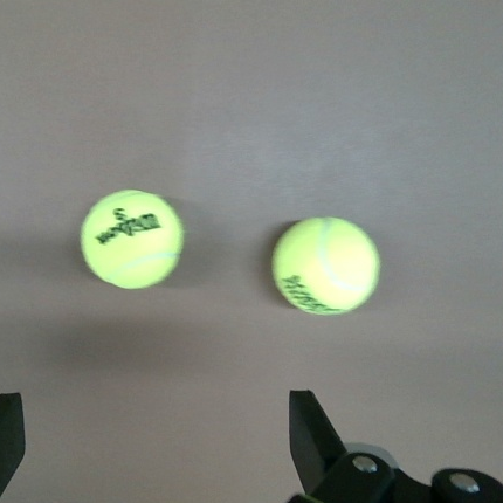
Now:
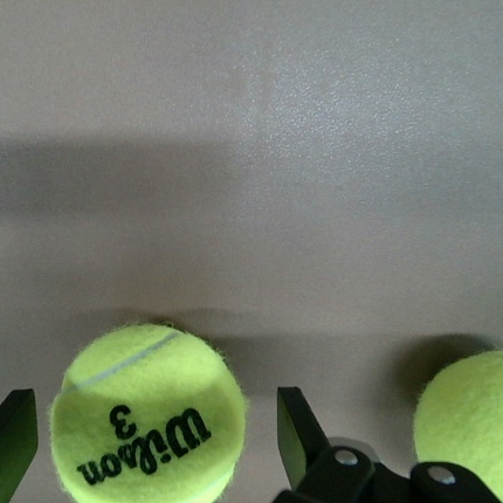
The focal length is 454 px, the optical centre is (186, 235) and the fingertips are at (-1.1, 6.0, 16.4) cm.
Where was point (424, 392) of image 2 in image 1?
[277, 244]
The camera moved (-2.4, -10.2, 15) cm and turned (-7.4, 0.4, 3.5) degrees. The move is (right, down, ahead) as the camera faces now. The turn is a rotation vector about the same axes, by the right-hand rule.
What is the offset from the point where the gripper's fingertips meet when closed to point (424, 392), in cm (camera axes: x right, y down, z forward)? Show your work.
Match in image 1: (277, 244)
Lens distortion: small
With the camera's turn undone = (277, 244) rotated by (7.4, -0.4, -3.5) degrees = (273, 180)
Parallax in y = 180 − 392 = -212 px
Pixels from centre = 180 − 235 = -55 px
Depth = (focal length × move down − pixels from centre × move ahead) / parallax = (454 × (-10.2) − (-55) × 15) / (-212) = (-4630.8 − (-825)) / (-212) = -3805.8 / (-212) = 18.0 cm
Right of the camera = (x − centre x) × depth / focal length = (424 − 186) × 18.0 / 454 = 9.4 cm
Down from the camera = (y − centre y) × depth / focal length = (392 − 235) × 18.0 / 454 = 6.2 cm
From the fingertips = (right, down, depth) − fingertips = (9.4, 6.2, 18.0) − (-1.1, 6.0, 16.4) = (10.5, 0.2, 1.6) cm
Between the fingers? no
